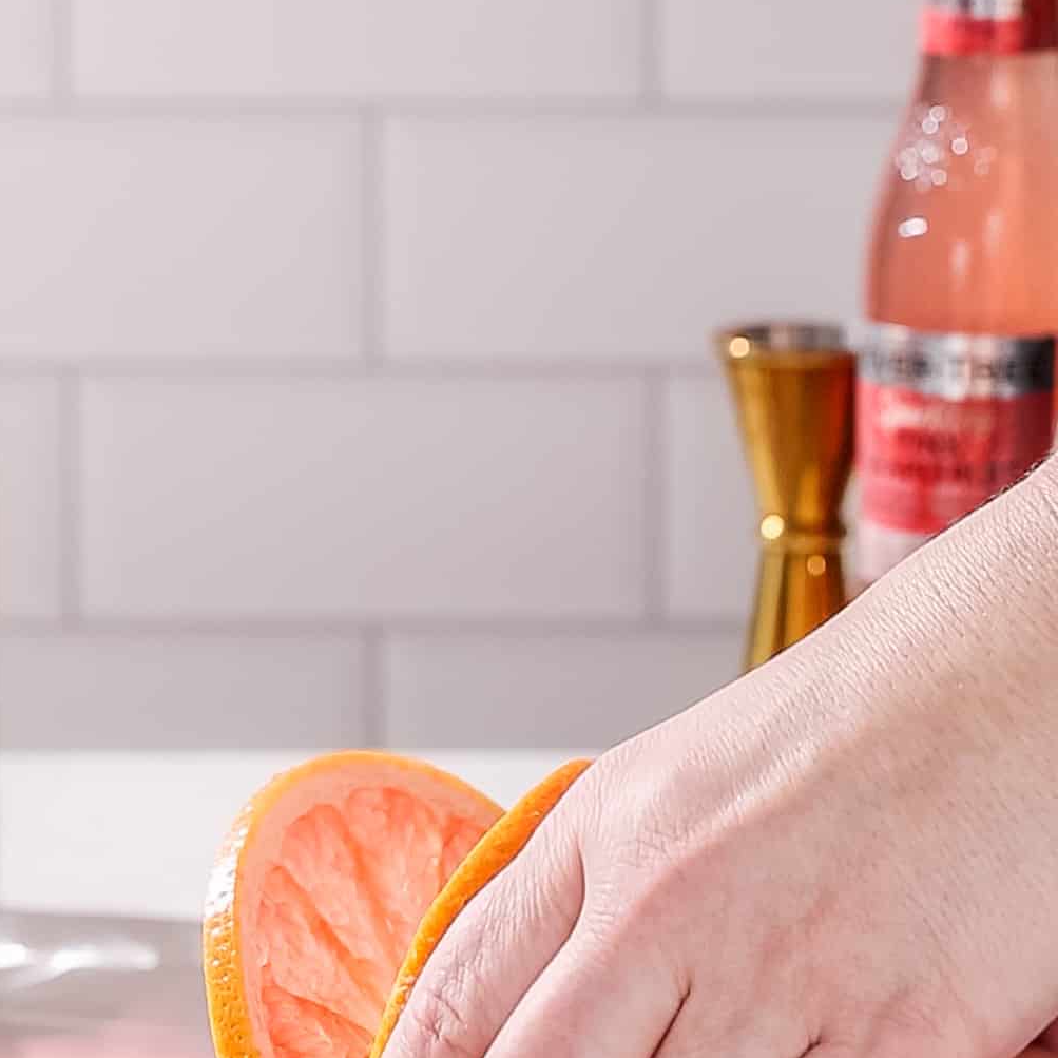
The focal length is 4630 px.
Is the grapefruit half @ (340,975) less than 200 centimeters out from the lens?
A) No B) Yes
B
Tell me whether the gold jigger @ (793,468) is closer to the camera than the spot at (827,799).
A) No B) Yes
A
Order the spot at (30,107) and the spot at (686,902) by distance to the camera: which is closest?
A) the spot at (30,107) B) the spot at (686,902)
B
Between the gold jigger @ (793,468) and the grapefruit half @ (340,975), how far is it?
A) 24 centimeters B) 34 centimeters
A
